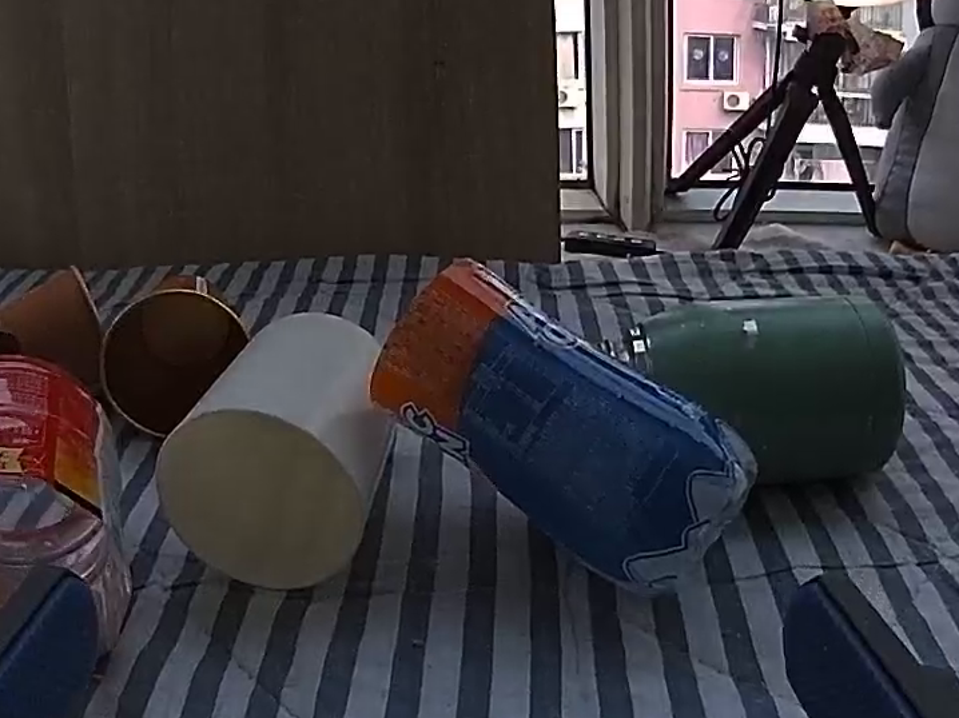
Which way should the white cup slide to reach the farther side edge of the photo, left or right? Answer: Right
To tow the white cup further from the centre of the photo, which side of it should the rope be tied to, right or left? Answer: Left
